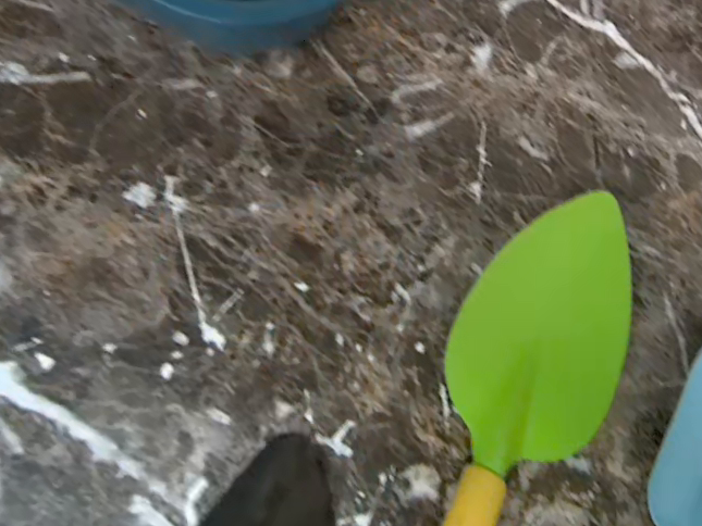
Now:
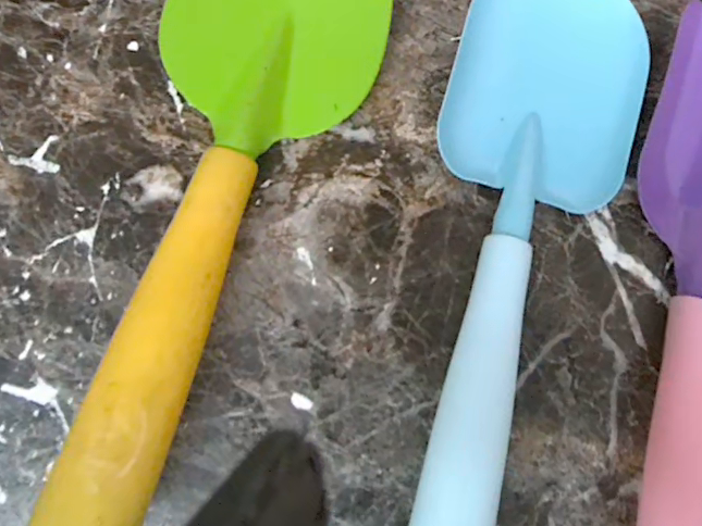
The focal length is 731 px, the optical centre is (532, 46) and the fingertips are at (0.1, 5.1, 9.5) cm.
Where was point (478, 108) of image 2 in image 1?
[681, 464]
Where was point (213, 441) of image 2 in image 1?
out of view
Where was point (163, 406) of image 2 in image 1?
out of view
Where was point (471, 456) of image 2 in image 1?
out of view
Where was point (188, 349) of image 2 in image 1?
out of view
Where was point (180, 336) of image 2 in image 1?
out of view
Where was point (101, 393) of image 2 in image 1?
out of view
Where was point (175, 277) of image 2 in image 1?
out of view
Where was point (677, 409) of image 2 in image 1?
out of view
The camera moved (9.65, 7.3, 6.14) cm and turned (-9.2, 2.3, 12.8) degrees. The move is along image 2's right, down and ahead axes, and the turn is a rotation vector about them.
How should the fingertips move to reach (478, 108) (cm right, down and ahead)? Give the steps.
Same point in image 1: (681, 464)
Lens distortion: small
With the camera's turn undone = (681, 464) rotated by (9.2, -2.3, -12.8) degrees = (711, 282)
Disparity in x = 711 - 478 = 233 px
Pixels from centre = 711 - 532 = 179 px
Depth = (focal length * move right - pixels from centre * move ahead) / disparity = (731 * 9.65 - 179 * 6.14) / 233 = (7054.15 - 1099.06) / 233 = 5955.09 / 233 = 25.6 cm
Right of the camera: about -1.9 cm
Down from the camera: about 2.0 cm
Offset = (right, down, depth) - fingertips = (-1.9, 2.0, 25.6) - (0.1, 5.1, 9.5) = (-2.0, -3.1, 16.1) cm
Between the fingers? no
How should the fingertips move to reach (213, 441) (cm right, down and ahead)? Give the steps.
Same point in image 1: out of view, so can't triangulate
Depth: about 21.9 cm
Right of the camera: about -9.6 cm
Down from the camera: about 11.1 cm
Offset = (right, down, depth) - fingertips = (-9.6, 11.1, 21.9) - (0.1, 5.1, 9.5) = (-9.7, 6.0, 12.4) cm
Between the fingers? no
